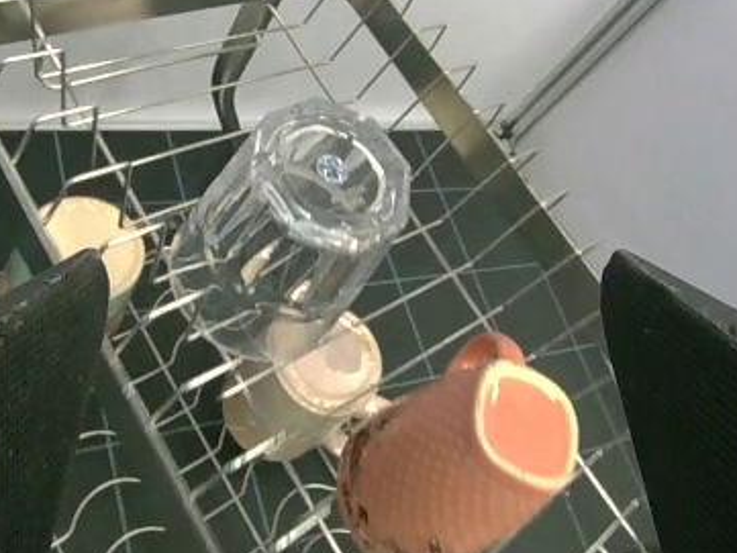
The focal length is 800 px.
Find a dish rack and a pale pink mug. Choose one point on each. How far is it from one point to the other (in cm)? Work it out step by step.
Dish rack: pixel (199, 547), depth ≈ 26.7 cm
Pale pink mug: pixel (458, 466), depth ≈ 27.2 cm
Difference in the image plane ≈ 9.1 cm
Depth difference = 27.2 − 26.7 = 0.5 cm
Total distance = √(difference in the image plane² + depth difference²) = √(9.1² + 0.5²) = 9.1 cm
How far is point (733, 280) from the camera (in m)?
0.861
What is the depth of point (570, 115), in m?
1.041
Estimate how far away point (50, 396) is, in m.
0.122
